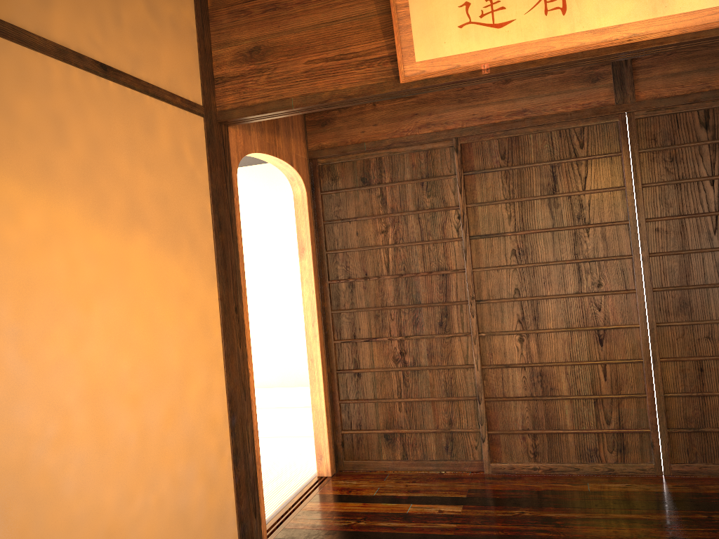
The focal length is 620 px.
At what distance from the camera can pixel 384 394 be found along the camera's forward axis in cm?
391

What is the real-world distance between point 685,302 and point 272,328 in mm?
4788

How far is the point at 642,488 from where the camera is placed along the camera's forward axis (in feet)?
10.6

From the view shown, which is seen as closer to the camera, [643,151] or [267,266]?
[643,151]

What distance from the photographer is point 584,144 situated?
3528mm

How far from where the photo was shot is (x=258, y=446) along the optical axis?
298 cm

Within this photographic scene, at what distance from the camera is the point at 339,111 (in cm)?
393

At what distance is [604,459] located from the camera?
3.49 meters

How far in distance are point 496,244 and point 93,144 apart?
235 centimetres

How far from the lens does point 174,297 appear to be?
2428mm

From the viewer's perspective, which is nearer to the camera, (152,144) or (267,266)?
(152,144)

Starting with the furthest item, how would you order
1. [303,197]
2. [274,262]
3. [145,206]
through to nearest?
[274,262] > [303,197] > [145,206]

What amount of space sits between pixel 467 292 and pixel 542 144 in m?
0.97

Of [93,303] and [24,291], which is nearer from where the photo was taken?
[24,291]

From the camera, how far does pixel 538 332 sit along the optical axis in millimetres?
3580

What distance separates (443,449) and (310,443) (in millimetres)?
1244

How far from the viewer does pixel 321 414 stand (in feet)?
12.7

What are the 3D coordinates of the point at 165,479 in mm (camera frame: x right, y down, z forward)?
(-707, 831, 2265)

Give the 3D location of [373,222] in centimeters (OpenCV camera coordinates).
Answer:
(9, -19, 393)

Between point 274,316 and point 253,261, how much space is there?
0.69 metres

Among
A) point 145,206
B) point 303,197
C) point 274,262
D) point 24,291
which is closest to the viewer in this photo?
point 24,291

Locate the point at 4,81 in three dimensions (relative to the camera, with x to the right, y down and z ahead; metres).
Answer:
(-0.99, -0.47, 1.74)

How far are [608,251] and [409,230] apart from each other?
3.80 ft
